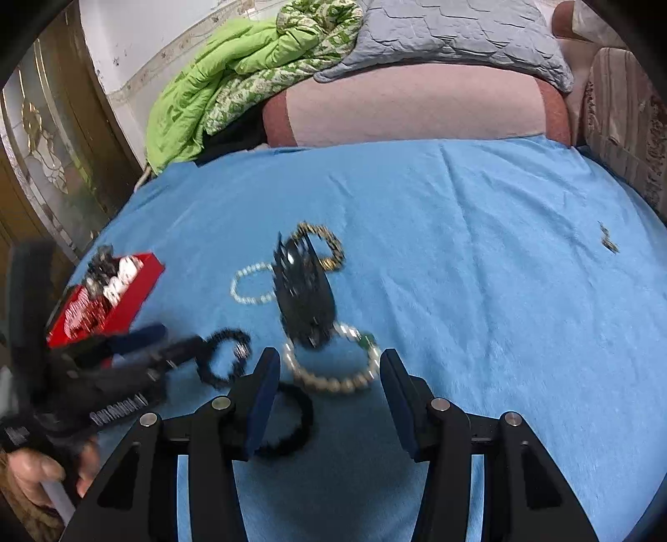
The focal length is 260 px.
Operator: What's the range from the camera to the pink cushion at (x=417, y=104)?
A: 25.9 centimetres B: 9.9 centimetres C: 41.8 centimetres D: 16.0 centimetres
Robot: C
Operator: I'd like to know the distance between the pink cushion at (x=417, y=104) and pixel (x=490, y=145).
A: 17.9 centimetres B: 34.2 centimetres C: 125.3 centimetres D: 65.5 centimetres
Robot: A
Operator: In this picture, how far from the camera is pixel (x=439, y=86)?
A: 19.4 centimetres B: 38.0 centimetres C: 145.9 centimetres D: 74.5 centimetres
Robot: B
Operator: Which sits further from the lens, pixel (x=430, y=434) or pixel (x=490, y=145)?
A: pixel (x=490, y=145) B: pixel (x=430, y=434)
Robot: A
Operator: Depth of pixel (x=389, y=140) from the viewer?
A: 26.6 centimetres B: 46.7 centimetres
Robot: B
